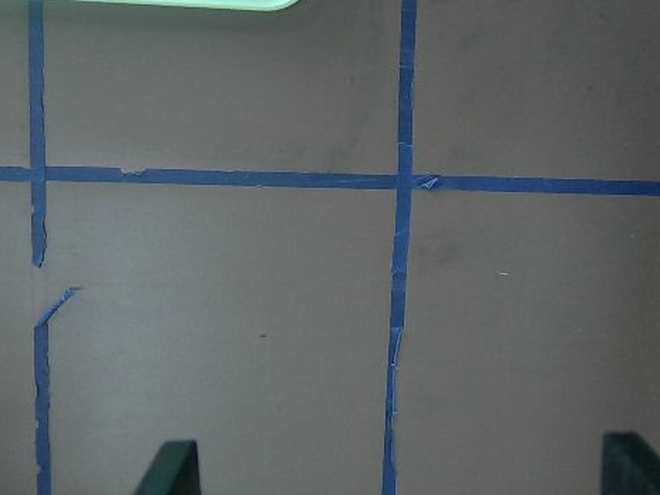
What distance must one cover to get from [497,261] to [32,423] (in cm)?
34.0

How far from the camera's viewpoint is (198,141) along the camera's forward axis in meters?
0.44

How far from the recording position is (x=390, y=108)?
0.43 m

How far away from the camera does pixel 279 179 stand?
0.44 m

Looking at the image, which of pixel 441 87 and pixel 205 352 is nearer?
pixel 441 87

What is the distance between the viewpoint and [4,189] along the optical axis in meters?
0.44

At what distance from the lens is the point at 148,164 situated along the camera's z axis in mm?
438

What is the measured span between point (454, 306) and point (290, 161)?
0.493ft

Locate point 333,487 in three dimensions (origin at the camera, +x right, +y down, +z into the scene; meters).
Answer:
(0.003, 0.171, 0.480)

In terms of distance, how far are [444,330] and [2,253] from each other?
0.996ft

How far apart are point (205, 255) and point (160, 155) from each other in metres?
0.07

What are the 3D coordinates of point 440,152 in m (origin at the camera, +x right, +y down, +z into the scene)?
(0.074, -0.064, 0.439)

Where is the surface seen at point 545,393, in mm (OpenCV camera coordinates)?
(153, 103, 470)

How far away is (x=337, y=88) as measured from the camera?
1.414 ft

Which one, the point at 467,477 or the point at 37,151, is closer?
the point at 37,151

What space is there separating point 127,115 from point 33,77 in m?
0.06

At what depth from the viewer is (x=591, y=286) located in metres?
0.46

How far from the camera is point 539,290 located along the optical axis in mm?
457

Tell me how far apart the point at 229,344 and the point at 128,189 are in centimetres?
12.5

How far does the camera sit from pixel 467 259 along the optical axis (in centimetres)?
45.2

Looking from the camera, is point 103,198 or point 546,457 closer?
point 103,198
